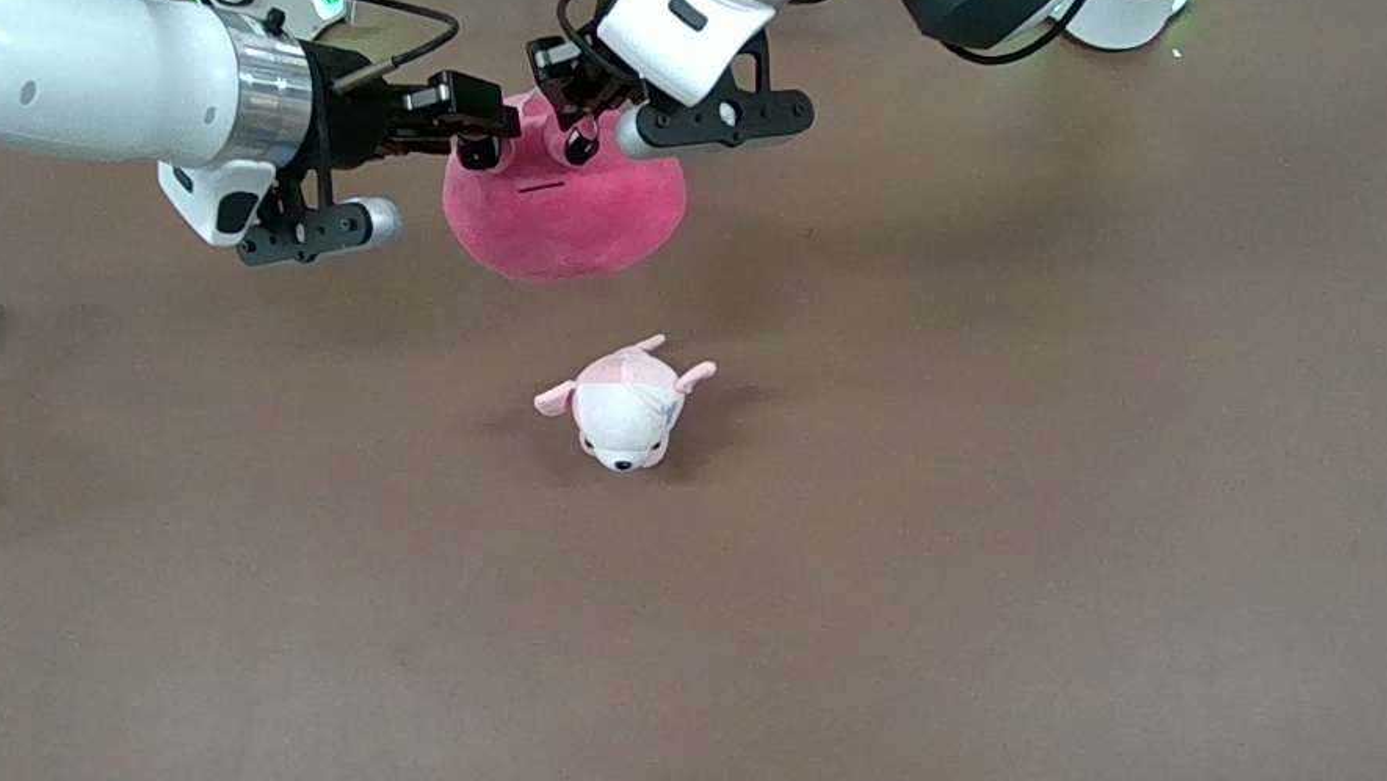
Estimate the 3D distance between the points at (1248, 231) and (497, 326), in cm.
86.6
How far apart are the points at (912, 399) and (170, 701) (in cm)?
81.9
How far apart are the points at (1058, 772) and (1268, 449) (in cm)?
41.2
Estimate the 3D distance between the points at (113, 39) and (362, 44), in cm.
86.9
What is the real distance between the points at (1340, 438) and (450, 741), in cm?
97.5
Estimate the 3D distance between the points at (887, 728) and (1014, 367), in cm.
40.8
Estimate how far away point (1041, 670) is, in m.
1.023
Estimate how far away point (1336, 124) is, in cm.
123.7
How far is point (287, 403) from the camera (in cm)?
113.6
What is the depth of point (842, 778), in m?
0.988
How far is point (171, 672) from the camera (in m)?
1.037
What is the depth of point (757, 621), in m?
1.041
